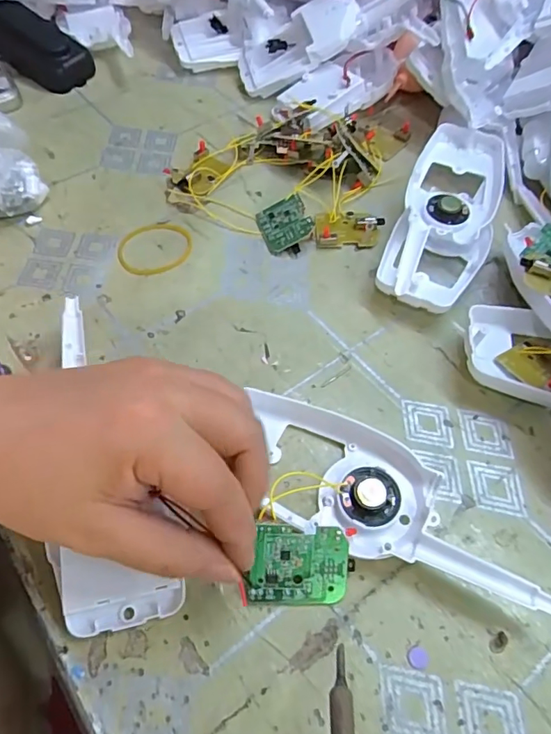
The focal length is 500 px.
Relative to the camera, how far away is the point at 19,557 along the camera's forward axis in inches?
8.95

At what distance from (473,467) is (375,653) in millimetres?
102

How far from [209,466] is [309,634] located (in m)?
0.095

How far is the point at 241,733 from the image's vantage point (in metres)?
0.192

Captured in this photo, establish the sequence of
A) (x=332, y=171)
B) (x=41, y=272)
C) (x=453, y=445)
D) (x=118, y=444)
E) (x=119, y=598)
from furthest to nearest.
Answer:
1. (x=332, y=171)
2. (x=41, y=272)
3. (x=453, y=445)
4. (x=119, y=598)
5. (x=118, y=444)

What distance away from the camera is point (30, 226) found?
35.2cm

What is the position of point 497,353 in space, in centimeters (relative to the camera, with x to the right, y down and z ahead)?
(12.5, -0.8, 28.5)

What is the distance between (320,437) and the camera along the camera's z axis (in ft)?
0.866

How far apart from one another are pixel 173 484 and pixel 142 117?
0.370m

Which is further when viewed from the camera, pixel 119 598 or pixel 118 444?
pixel 119 598

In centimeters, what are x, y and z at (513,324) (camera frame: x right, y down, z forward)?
(13.9, -2.5, 29.4)

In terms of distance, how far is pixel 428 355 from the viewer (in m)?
0.297

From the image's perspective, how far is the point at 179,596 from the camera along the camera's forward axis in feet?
0.711

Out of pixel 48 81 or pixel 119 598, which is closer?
pixel 119 598

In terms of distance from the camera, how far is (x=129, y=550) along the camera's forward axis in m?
0.176

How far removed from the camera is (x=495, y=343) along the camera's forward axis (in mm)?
288

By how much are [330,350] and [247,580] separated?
0.138m

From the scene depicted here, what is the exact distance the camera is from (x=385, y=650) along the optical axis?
0.691ft

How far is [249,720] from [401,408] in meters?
0.161

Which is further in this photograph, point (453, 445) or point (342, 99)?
point (342, 99)

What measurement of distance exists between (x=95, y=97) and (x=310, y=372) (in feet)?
1.124

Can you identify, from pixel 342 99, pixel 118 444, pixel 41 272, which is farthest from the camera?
pixel 342 99

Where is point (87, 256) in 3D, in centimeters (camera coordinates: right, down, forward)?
(-12.6, -7.4, 33.6)
